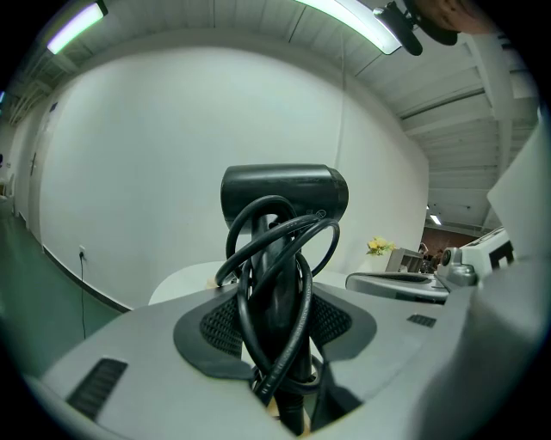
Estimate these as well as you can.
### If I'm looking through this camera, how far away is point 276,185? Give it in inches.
4.5 inches, roughly.

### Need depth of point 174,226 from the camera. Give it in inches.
About 23.2 inches from the camera.

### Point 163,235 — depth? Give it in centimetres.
The depth is 57.6 centimetres.

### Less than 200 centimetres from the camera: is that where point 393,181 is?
yes

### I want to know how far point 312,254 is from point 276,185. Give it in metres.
About 0.773 metres, straight-line.

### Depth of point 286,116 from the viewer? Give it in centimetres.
Around 66.2 centimetres.

